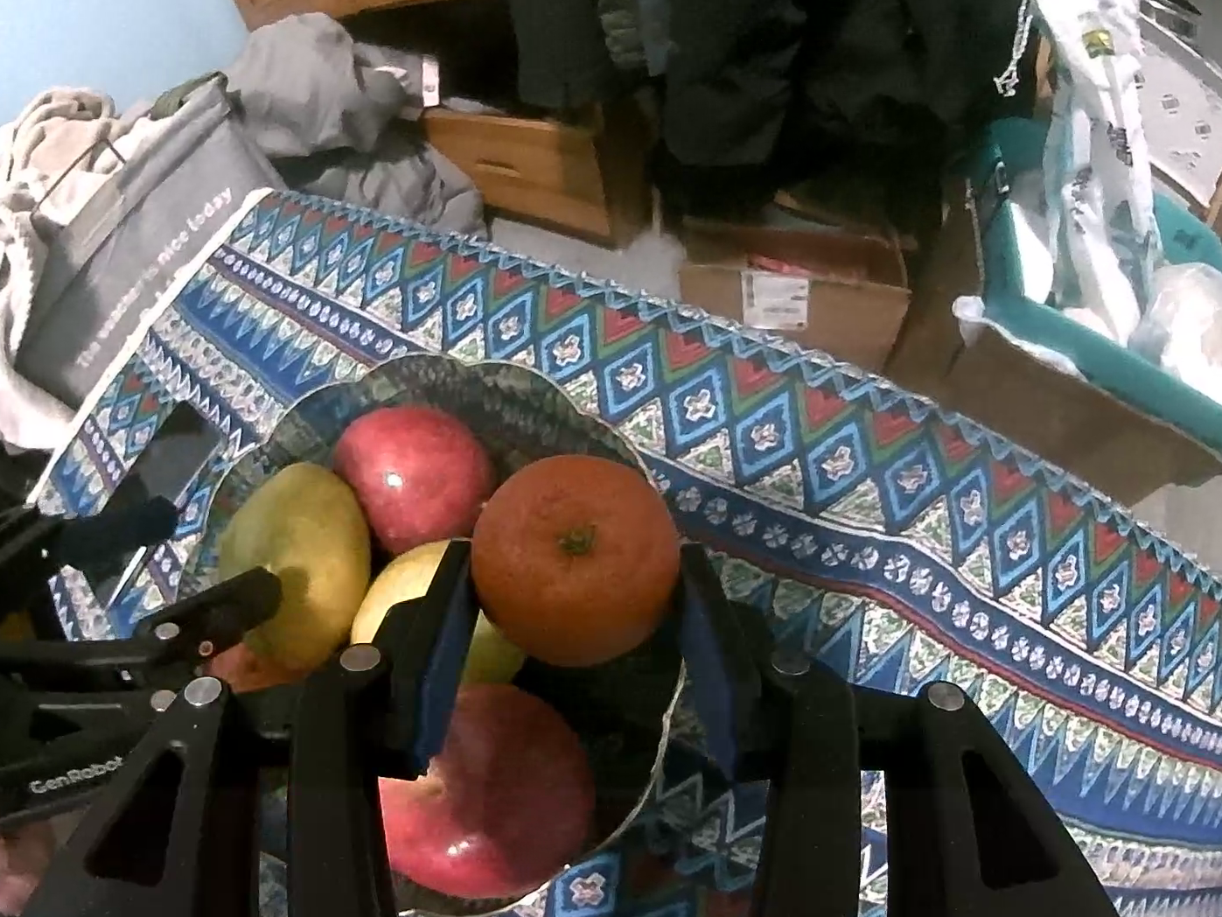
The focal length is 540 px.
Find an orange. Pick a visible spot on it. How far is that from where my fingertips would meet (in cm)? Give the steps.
Where the fingertips would meet: at (577, 572), depth ≈ 12.9 cm
Orange: at (577, 569), depth ≈ 9.6 cm
Ahead = object depth - fingertip depth = 9.6 - 12.9 = -3.3 cm
Right of the fingertips ≈ 0.0 cm
Down from the fingertips ≈ -1.0 cm
Straight-line distance = √(ahead² + right² + down²) = √((-3.3)² + 0.0² + (-1.0)²) = 3.4 cm
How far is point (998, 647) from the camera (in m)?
0.16
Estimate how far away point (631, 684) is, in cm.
18.0
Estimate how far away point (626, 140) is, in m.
0.67
